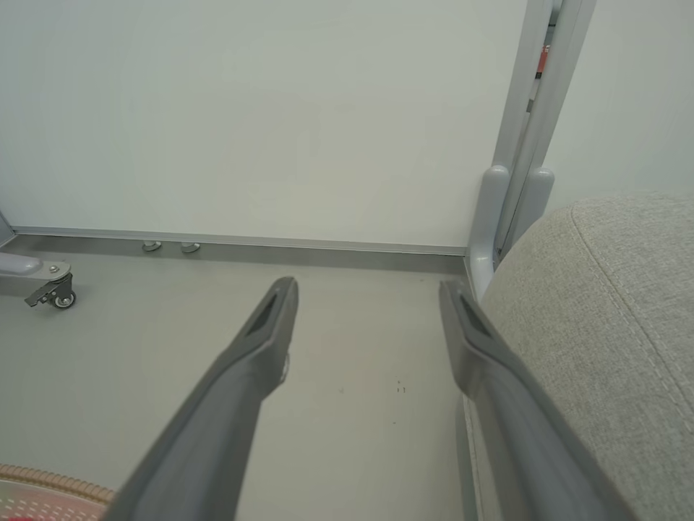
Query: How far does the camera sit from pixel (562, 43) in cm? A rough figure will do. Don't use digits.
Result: forty-one centimetres
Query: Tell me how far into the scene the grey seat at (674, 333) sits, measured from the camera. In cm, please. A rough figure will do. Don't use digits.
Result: fifteen centimetres
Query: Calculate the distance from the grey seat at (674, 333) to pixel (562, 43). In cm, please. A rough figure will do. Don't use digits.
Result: forty-one centimetres
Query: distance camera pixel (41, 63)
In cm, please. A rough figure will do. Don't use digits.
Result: fifty centimetres
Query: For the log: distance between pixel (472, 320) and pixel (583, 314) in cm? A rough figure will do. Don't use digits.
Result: fourteen centimetres
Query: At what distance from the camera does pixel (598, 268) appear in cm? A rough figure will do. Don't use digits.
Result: twenty centimetres
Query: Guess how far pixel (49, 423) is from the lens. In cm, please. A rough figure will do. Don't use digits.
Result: forty-six centimetres
